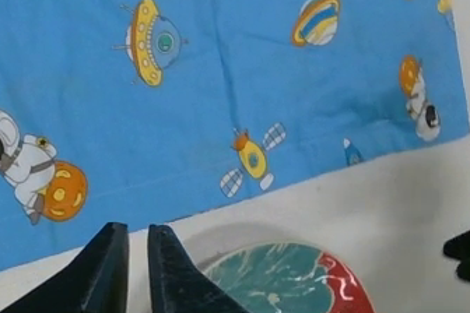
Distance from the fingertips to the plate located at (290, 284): 27cm.
